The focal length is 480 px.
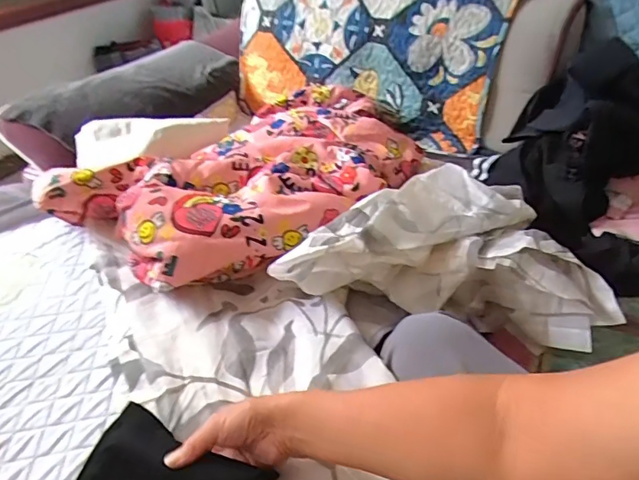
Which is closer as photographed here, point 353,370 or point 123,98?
point 353,370

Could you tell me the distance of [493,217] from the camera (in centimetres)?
67.1

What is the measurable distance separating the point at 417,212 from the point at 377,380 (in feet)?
0.787

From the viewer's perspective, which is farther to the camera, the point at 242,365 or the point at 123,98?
the point at 123,98

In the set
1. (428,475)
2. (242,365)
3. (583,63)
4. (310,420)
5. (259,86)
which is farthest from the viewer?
(259,86)

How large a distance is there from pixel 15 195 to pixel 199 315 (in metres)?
0.667

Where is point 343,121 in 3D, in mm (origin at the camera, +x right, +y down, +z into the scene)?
(49, -238, 966)

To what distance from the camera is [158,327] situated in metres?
0.676

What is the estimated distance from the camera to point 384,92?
1.103 metres

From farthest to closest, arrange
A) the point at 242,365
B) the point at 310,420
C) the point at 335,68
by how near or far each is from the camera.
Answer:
the point at 335,68, the point at 242,365, the point at 310,420

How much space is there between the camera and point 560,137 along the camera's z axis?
0.765 metres

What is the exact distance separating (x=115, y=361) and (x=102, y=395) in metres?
0.045

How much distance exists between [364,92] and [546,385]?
0.894m

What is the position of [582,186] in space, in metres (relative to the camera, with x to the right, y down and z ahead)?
(0.408, -0.084, 0.743)

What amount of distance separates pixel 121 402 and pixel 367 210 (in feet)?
1.330

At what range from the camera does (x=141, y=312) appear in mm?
696

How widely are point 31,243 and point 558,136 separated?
3.092 feet

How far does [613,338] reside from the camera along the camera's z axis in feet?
2.057

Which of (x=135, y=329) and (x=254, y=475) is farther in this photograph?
(x=135, y=329)

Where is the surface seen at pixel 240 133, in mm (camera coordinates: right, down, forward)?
(-167, -225, 1010)

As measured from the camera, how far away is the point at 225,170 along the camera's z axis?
2.684 ft

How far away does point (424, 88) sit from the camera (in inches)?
40.62

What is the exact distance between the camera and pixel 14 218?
96.7 centimetres
